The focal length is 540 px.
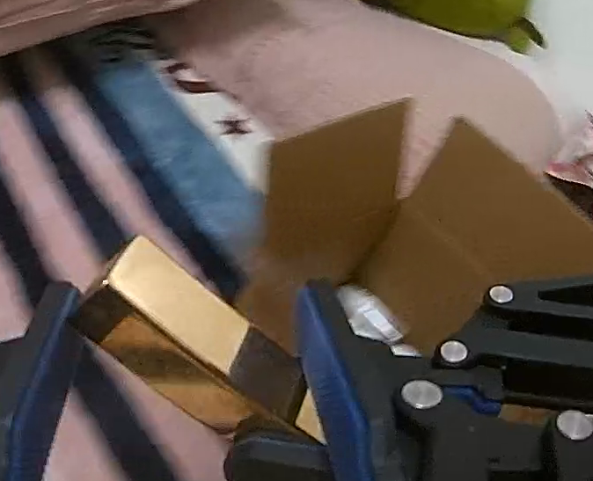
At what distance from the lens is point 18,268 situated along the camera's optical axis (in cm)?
33.2

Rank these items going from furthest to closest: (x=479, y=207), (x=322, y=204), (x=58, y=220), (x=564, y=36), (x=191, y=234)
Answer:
(x=564, y=36)
(x=191, y=234)
(x=58, y=220)
(x=479, y=207)
(x=322, y=204)

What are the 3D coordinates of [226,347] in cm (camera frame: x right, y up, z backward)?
(-1.4, -2.3, -11.4)

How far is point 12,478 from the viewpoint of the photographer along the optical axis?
0.221 ft

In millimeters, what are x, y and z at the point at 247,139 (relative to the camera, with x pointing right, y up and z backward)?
(-47, 98, -518)

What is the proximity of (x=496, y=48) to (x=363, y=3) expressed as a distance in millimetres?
190

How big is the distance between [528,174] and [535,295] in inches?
7.27

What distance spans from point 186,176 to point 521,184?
0.908ft

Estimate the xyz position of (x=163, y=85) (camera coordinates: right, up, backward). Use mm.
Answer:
(-136, 160, -529)

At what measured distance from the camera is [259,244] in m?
0.266

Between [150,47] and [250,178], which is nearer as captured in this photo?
[250,178]

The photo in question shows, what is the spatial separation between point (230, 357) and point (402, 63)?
507 millimetres

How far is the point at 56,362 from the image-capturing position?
3.76 inches

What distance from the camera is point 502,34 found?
2.143 ft

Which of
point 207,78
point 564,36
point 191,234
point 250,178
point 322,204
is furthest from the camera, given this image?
point 564,36

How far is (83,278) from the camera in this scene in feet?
1.147

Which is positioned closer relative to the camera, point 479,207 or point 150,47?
point 479,207

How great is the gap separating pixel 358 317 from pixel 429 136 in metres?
0.187

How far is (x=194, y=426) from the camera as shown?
0.312 m

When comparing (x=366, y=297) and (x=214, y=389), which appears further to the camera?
(x=366, y=297)

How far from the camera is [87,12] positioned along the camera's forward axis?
1.437ft

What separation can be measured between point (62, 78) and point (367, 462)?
50.8cm

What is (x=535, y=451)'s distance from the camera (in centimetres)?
8.0
